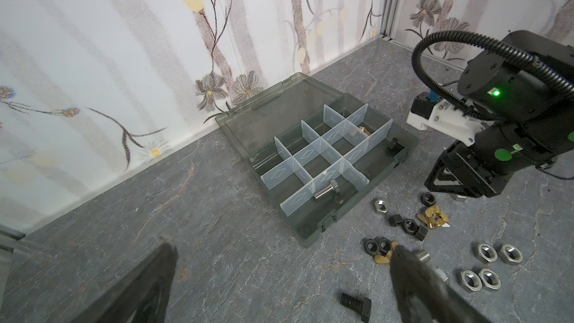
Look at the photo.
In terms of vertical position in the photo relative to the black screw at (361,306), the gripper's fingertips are further up.
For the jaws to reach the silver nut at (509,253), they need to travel 35.3 cm to the right, 22.0 cm down and 15.0 cm forward.
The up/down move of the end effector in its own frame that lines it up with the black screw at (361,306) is 25.5 cm down.
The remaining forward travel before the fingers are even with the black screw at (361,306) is 10.0 cm.
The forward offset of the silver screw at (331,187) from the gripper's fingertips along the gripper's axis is 25.5 cm.
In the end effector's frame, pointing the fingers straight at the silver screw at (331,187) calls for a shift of 9.8 cm to the right and 18.7 cm down.
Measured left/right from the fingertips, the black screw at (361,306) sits 11.4 cm to the right.
